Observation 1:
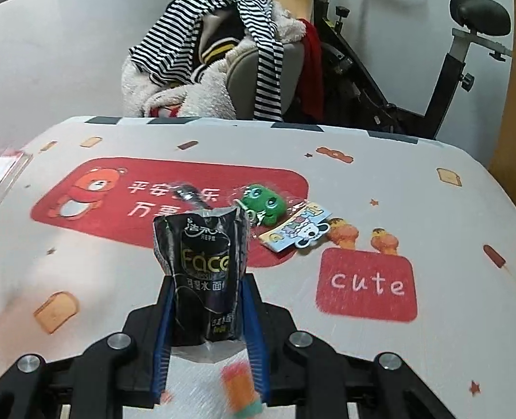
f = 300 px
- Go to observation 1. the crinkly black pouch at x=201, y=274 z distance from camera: 10.4 cm
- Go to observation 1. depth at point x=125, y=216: 33.0 cm
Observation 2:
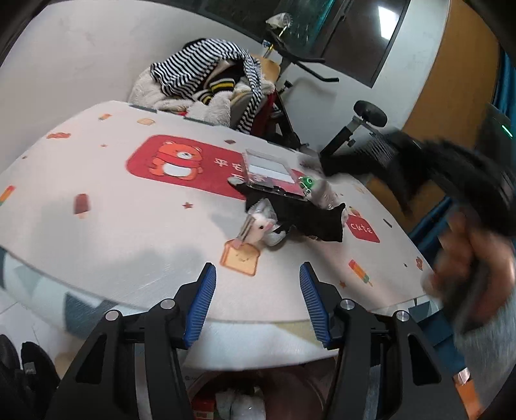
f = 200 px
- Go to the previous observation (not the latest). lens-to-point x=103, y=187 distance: 38.4 cm
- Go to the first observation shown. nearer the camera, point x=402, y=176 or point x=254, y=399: point x=254, y=399
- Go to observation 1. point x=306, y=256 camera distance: 27.7 cm
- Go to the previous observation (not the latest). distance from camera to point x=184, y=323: 10.2 cm
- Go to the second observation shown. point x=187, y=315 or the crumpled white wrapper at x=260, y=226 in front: point x=187, y=315
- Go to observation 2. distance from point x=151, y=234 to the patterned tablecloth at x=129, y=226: 2.9 cm
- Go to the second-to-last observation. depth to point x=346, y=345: 20.2 cm
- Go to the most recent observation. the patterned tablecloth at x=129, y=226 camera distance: 17.8 cm
